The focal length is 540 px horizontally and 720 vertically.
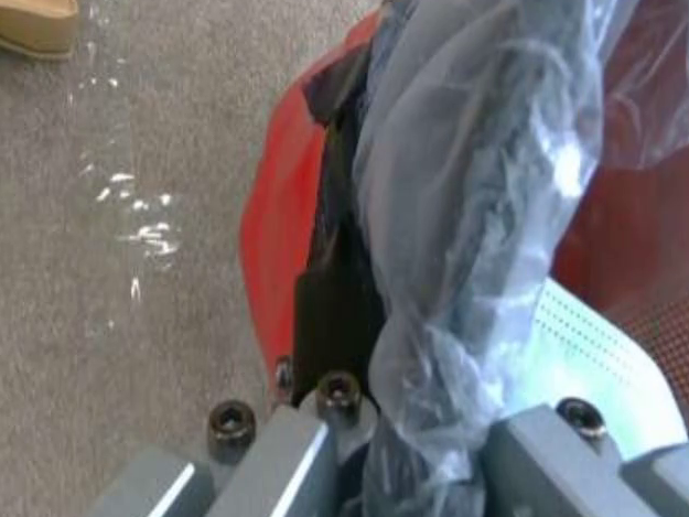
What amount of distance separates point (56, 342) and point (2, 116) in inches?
4.68

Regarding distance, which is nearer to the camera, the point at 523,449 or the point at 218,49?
the point at 523,449

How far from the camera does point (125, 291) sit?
352 millimetres

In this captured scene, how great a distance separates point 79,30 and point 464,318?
37.3cm

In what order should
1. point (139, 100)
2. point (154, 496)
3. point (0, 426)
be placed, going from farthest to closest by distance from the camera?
point (139, 100), point (0, 426), point (154, 496)

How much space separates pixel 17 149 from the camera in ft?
1.119

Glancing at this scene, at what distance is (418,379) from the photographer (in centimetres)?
9.1

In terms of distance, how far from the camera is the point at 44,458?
1.037ft

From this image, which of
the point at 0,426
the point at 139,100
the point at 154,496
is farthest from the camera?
the point at 139,100

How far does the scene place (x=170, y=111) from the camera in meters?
0.387

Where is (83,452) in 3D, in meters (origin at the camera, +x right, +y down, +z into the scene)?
(-0.162, 0.090, 0.324)

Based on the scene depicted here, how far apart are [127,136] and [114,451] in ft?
0.530

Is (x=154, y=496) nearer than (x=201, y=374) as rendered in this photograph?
Yes

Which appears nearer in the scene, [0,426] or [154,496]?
[154,496]

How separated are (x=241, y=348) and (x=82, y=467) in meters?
0.116

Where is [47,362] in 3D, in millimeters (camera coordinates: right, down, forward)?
(-186, 49, 326)

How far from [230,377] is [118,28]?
207mm

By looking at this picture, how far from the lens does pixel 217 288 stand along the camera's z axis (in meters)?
0.378

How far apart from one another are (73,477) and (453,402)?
12.00 inches

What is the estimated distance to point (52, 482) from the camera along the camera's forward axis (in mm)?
315

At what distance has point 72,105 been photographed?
1.179ft

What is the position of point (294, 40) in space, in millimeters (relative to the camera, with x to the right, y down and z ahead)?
(-41, -133, 436)

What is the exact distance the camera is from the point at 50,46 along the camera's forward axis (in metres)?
0.340
